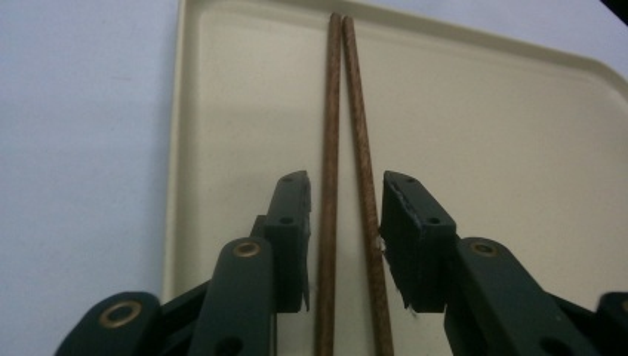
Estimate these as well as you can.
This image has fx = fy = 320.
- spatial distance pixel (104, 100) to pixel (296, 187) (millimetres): 91
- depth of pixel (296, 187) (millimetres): 89
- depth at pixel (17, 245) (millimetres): 91
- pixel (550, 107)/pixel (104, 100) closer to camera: pixel (104, 100)
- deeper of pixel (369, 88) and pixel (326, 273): pixel (369, 88)
